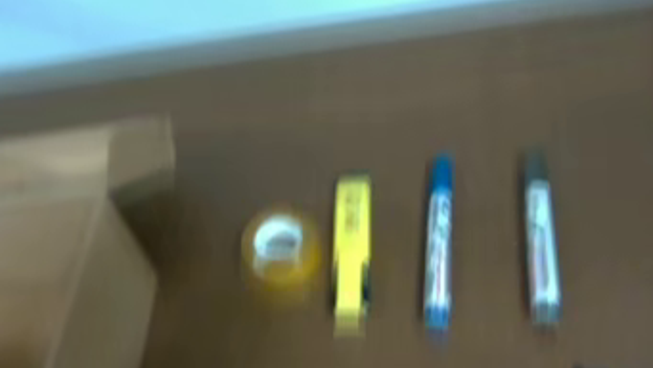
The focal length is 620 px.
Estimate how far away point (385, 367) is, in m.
0.384
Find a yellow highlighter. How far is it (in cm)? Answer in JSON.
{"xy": [351, 246], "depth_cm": 43.6}
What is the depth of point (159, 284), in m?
0.469
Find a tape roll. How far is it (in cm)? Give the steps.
Position in the image: (282, 246)
Endpoints: (281, 207), (281, 301)
Apparent size = 301 - 207 = 94 px
Actual size ≈ 7.0 cm
Distance = focal length × actual size / apparent size = 620 × 7.0 / 94 = 46.2 cm
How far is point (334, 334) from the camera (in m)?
0.407
